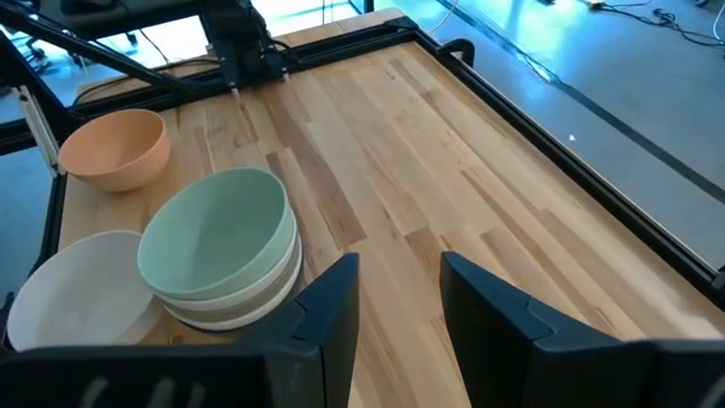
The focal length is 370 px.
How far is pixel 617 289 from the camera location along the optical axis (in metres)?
0.441

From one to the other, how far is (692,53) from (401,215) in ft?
9.574

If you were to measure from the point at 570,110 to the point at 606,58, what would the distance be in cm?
67.4

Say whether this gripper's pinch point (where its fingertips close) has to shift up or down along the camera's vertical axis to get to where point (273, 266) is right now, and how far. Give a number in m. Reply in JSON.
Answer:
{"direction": "down", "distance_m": 0.040}

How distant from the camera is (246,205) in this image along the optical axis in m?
0.401

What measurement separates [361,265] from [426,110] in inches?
13.54

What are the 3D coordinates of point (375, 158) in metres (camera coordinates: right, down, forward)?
(0.010, -0.076, 0.605)

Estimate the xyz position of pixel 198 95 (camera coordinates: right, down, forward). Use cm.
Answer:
(-34.2, -21.8, 73.3)

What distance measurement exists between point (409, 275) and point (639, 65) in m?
2.673

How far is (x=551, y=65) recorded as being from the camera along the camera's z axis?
2.367 metres

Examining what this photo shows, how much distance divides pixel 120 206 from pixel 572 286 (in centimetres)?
64.9

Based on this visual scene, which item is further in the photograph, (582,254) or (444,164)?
(444,164)

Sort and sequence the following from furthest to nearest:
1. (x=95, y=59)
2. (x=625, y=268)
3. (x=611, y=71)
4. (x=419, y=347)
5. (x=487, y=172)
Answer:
1. (x=611, y=71)
2. (x=95, y=59)
3. (x=487, y=172)
4. (x=625, y=268)
5. (x=419, y=347)

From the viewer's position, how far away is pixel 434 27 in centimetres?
275.1

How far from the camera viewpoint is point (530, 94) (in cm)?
217.6

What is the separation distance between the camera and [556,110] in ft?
6.789

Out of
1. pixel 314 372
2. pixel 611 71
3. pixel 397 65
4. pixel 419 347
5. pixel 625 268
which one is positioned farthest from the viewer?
pixel 611 71

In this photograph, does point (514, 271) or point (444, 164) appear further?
point (444, 164)

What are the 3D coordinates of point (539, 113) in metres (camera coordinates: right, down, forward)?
(0.954, -0.508, 2.055)

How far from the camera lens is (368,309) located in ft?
1.436

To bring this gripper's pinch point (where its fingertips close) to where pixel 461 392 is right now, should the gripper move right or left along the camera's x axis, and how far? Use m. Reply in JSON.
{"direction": "right", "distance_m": 0.084}

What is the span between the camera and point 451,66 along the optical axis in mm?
759

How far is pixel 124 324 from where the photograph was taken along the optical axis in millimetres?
431

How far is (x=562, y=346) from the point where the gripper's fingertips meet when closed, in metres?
0.056

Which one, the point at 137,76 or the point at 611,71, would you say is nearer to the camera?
the point at 137,76

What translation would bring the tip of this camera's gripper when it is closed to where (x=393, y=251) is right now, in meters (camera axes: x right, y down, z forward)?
(0.021, 0.043, 0.380)

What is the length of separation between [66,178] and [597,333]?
2.547 feet
